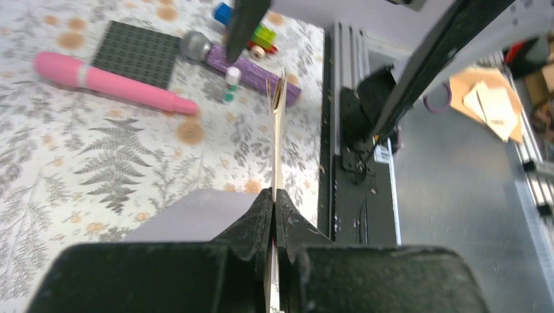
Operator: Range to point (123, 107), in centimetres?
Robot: about 45.6 centimetres
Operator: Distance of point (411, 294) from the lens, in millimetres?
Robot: about 30 millimetres
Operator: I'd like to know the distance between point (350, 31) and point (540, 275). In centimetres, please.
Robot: about 67.1 centimetres
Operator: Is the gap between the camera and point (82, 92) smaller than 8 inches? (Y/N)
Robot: N
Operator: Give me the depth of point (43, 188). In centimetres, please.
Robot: about 37.6 centimetres
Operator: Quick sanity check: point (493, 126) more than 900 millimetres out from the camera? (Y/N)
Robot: N
